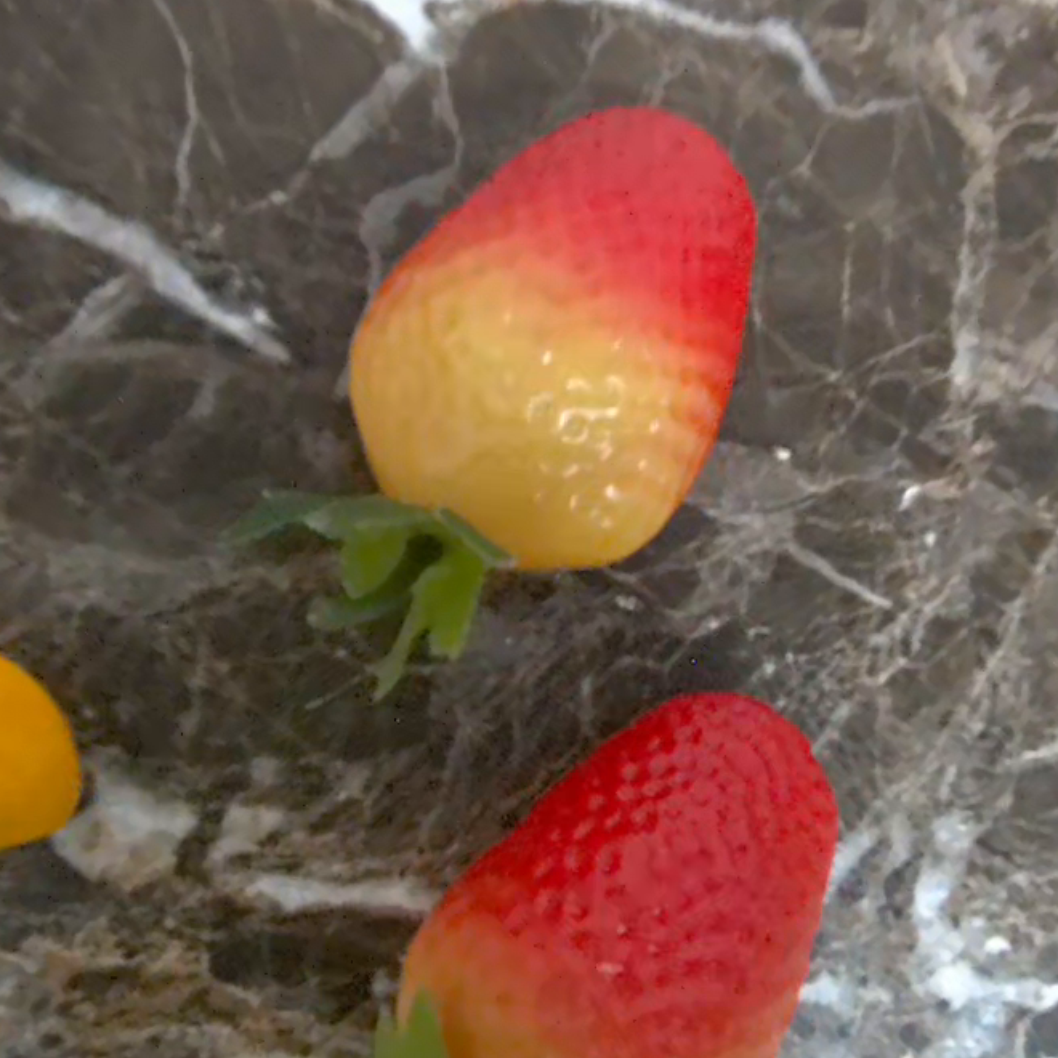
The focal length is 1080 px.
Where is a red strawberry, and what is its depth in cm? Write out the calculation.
Location: (550, 334)
Endpoints: (404, 258), (656, 531)
Apparent span = sqrt((656 - 404)^2 + (531 - 258)^2) = 372 px
Physical span: about 3.8 cm
Depth = focal length * physical span / apparent span = 1080 * 3.8 / 372 = 11.0 cm
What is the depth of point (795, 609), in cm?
15.0
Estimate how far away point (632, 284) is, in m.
0.115
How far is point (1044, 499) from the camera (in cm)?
16.2
